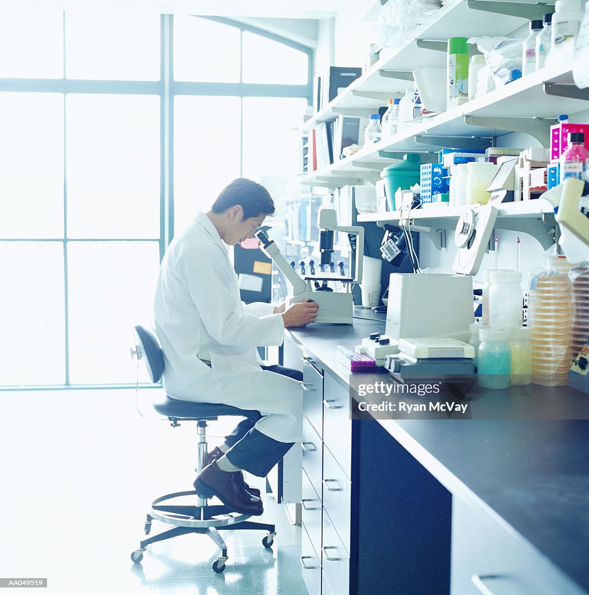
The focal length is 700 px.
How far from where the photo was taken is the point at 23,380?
5.41 meters

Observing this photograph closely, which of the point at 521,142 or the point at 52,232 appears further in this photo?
the point at 52,232

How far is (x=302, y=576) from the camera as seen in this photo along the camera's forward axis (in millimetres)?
2471

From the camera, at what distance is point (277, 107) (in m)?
5.52

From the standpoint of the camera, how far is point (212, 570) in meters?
2.54

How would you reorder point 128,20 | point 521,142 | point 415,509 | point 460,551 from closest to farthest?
point 460,551
point 415,509
point 521,142
point 128,20

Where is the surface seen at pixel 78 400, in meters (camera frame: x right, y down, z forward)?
(-1.56, 0.74, 5.07)

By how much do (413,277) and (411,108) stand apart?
3.20ft

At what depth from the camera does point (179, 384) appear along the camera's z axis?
2.58 meters

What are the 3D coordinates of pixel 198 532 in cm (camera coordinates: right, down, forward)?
(-37, 90, 268)

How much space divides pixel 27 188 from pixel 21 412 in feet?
5.72

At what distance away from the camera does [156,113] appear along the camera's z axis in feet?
17.6

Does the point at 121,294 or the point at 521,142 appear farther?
the point at 121,294

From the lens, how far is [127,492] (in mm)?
3291

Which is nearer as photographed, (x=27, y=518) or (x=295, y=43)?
(x=27, y=518)

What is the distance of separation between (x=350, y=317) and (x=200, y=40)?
10.9 feet

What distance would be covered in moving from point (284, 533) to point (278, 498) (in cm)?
17

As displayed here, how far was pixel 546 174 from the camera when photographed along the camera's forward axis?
64.1 inches

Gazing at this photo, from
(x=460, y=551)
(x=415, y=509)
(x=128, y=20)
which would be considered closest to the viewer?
(x=460, y=551)

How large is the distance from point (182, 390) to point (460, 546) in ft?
5.46

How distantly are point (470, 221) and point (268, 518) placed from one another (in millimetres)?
1728

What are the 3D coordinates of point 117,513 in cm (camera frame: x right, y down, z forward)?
(-77, 94, 303)

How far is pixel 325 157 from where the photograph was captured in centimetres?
411
